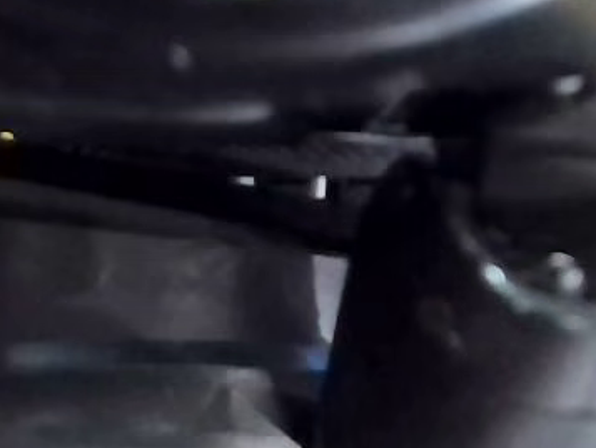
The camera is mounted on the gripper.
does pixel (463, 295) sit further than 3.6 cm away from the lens Yep
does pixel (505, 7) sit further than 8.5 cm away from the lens Nope
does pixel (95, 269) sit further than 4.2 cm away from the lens Yep
